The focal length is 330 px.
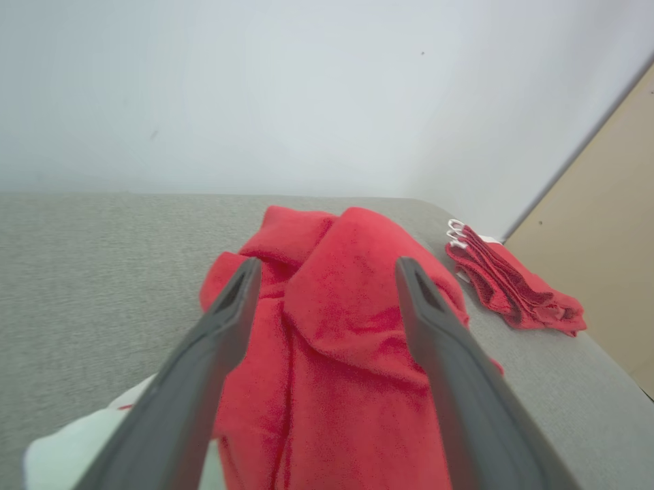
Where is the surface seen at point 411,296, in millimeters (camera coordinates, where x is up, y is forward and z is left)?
(-14, 87, -22)

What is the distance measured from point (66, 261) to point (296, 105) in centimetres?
38.4

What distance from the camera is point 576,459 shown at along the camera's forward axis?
0.26 m

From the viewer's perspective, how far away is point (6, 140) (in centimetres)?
34.3

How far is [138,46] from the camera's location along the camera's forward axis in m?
0.36

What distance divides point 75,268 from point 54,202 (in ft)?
0.30

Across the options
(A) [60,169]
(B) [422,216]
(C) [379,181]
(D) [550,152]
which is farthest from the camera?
(D) [550,152]

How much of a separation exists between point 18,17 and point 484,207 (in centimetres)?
108.0

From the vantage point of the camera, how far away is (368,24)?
19.05 inches

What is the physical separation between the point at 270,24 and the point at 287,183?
0.777ft

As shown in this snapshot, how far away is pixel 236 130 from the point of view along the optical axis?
0.48 meters

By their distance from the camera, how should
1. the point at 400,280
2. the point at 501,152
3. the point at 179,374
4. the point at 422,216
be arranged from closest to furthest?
1. the point at 179,374
2. the point at 400,280
3. the point at 422,216
4. the point at 501,152

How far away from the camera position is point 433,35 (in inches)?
21.70

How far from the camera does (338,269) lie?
0.14 metres

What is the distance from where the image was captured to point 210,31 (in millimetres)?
388

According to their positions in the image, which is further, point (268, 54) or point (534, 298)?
point (268, 54)

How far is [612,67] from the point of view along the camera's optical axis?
869mm

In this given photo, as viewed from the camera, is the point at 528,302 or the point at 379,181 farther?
the point at 379,181

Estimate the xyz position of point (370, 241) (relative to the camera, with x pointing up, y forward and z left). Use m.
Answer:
(0.001, 0.139, -0.018)

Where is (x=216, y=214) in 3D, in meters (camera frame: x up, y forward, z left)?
(0.031, 0.333, 0.110)

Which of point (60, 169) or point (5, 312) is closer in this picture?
point (5, 312)

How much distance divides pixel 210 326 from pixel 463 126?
787 mm

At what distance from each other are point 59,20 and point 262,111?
23.9 cm
